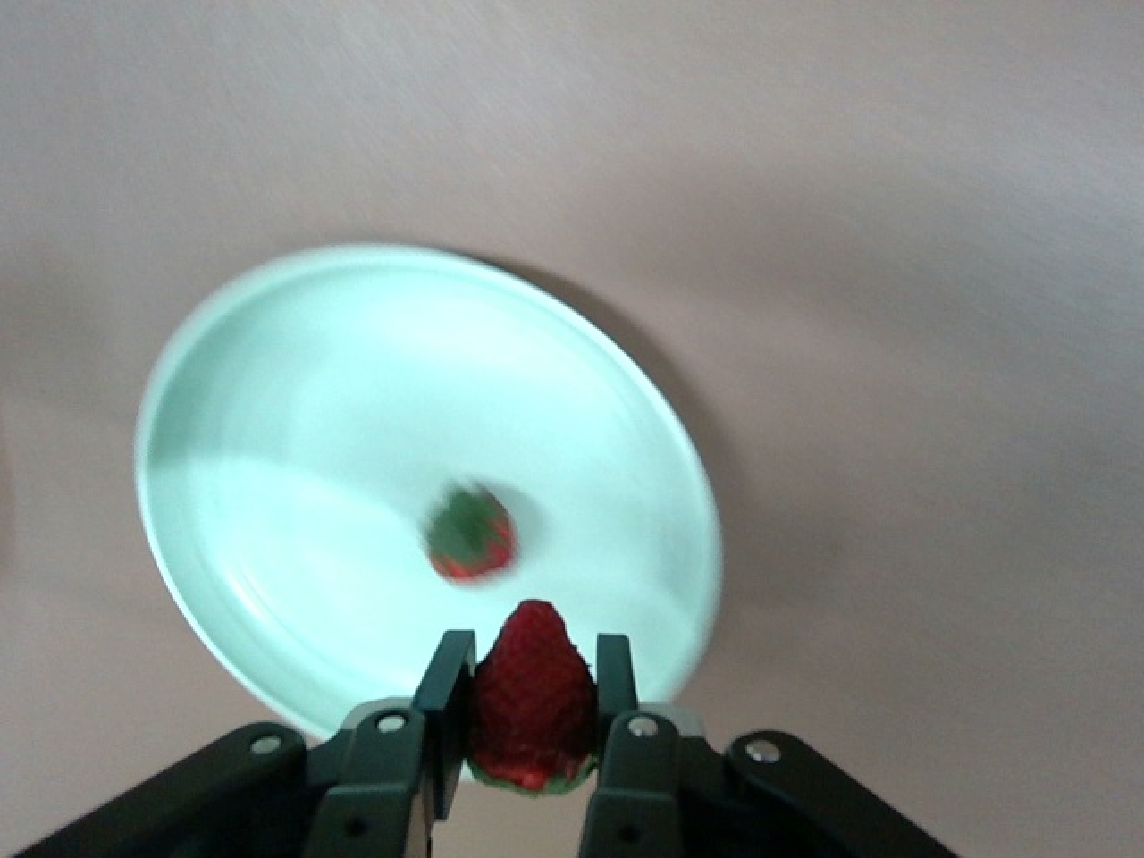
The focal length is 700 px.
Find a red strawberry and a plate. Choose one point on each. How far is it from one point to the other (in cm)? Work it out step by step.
Red strawberry: at (533, 689), depth ≈ 13.5 cm
Plate: at (354, 379), depth ≈ 23.1 cm
Offset across the image ≈ 9.5 cm
Depth offset = 23.1 - 13.5 = 9.6 cm
Distance = √(offset across the image² + depth offset²) = √(9.5² + 9.6²) = 13.5 cm
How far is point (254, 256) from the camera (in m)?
0.226
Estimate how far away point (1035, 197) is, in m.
0.188
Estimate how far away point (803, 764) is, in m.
0.106
